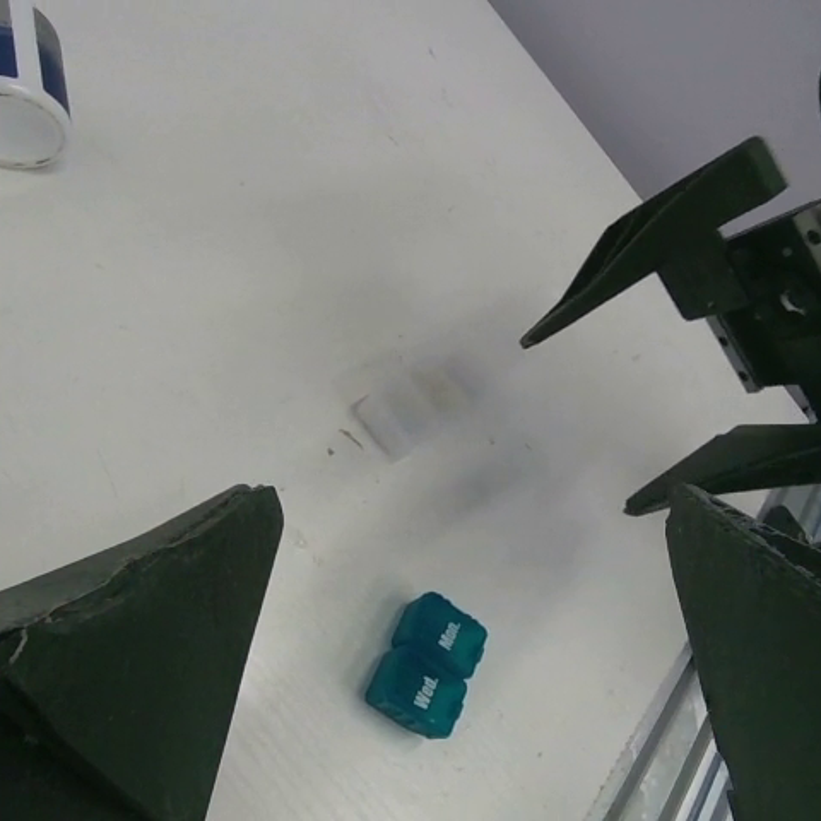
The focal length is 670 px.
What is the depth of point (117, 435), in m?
0.298
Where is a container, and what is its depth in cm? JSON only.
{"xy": [5, 110], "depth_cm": 29.8}
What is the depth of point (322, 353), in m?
0.383
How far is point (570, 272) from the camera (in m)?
0.567
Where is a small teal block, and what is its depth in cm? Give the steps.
Position in the image: (411, 691)
Opposite edges: (377, 670), (458, 719)
Apparent size = √((458 − 377)² + (719 − 670)²) = 95 px
Physical size ≈ 4.3 cm
Distance = focal length × physical size ÷ apparent size = 670 × 4.3 ÷ 95 = 30.3 cm
